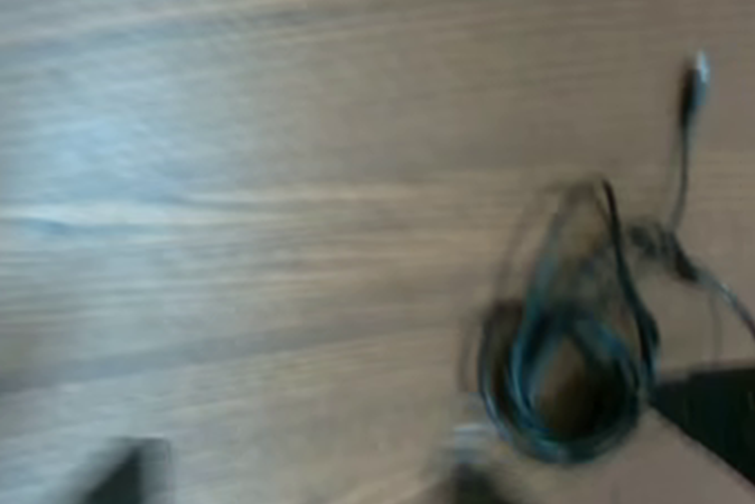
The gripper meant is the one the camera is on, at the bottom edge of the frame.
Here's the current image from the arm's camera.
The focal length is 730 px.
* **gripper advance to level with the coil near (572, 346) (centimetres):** 30.6
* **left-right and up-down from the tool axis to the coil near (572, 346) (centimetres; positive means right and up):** (16.5, -19.8)
